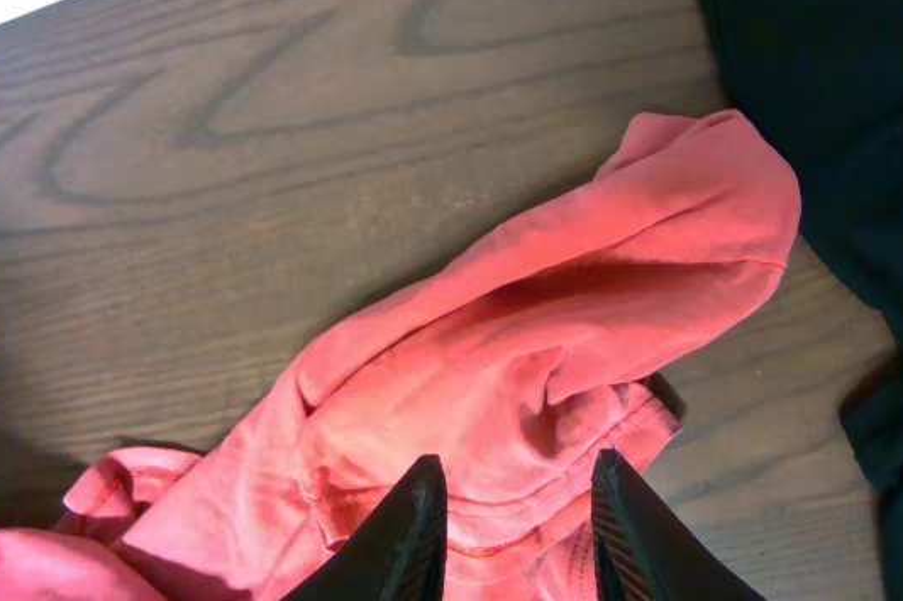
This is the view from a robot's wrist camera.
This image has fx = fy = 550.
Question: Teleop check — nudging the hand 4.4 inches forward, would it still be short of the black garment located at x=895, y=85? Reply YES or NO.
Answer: YES

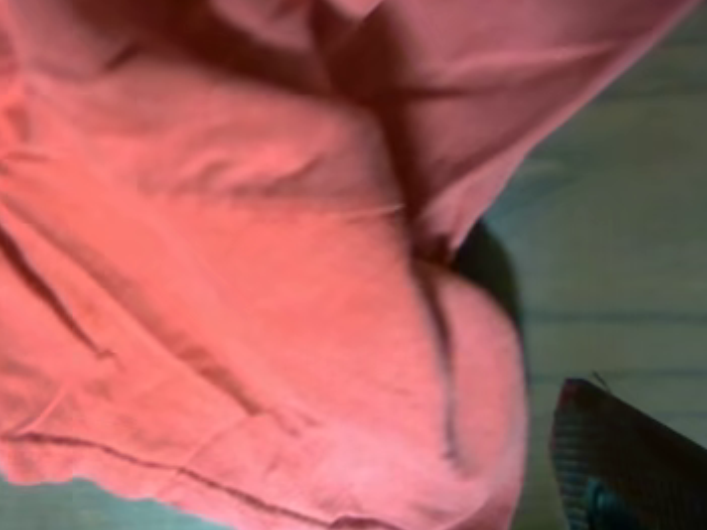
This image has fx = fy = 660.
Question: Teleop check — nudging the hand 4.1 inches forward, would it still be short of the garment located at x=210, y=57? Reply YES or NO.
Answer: NO

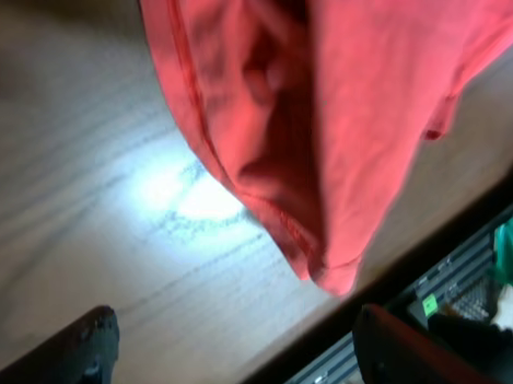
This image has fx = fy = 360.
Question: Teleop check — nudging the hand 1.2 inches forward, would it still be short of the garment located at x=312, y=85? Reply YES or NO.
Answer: YES

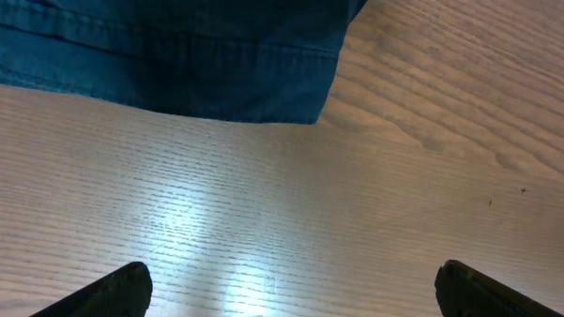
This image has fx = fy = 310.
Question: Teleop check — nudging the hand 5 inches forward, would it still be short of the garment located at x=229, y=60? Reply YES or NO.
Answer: NO

